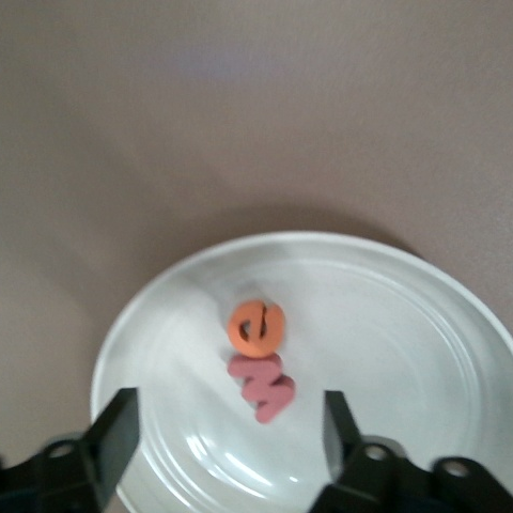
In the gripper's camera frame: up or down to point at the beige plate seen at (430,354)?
In the wrist camera image, pointing straight at the beige plate seen at (430,354) requires the gripper to move up.
